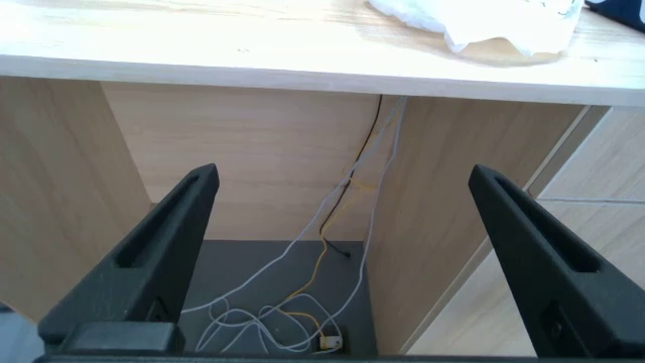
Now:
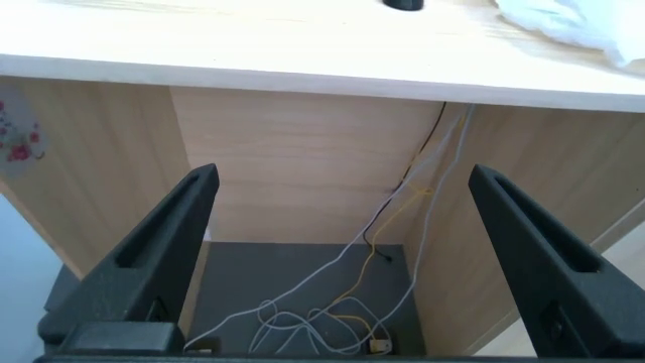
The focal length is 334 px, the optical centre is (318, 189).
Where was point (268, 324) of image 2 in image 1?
[218, 321]
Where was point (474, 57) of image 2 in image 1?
[304, 43]
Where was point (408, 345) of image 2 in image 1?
[359, 341]
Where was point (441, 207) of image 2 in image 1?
[387, 202]
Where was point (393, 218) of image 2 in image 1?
[348, 214]
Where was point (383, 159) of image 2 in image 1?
[328, 155]
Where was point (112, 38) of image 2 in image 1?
out of view
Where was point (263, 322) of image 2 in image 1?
[213, 319]
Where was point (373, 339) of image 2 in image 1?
[322, 336]
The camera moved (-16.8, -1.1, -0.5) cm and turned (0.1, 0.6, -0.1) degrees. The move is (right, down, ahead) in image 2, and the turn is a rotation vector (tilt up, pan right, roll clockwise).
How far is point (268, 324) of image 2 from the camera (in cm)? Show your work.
Same point in image 1: (218, 321)
Lens distortion: small
With the camera's turn undone = (218, 321) rotated by (-0.1, -0.6, 0.1) degrees = (214, 322)
Shift in x = 214 - 268 = -54 px
Pixels from centre = 214 - 318 = -104 px
Depth = (focal length · move right - pixels from centre · move ahead) / shift = (334 · (-16.8) - (-104) · (-0.5)) / (-54) = (-5611.2 - 52) / (-54) = -5663.2 / (-54) = 104.9 cm
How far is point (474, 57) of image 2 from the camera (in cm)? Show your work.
Same point in image 1: (304, 43)
Lens distortion: small
With the camera's turn undone = (304, 43) rotated by (-0.1, -0.6, 0.1) degrees = (301, 44)
Shift in x = 301 - 474 = -173 px
Pixels from centre = 301 - 318 = -17 px
Depth = (focal length · move right - pixels from centre · move ahead) / shift = (334 · (-16.8) - (-17) · (-0.5)) / (-173) = (-5611.2 - 8.5) / (-173) = -5619.7 / (-173) = 32.5 cm
